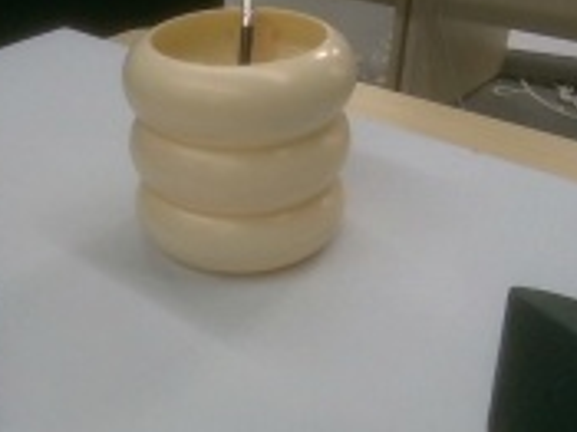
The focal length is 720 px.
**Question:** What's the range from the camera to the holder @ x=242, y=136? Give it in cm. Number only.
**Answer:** 29.7

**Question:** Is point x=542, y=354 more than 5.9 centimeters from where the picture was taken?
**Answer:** Yes

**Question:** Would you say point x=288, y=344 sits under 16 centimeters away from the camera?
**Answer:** No

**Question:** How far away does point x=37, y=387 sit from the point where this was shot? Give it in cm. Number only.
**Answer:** 27.2

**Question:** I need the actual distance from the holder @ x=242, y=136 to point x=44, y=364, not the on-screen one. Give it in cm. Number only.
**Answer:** 12.5

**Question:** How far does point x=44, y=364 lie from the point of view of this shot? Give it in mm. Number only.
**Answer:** 284

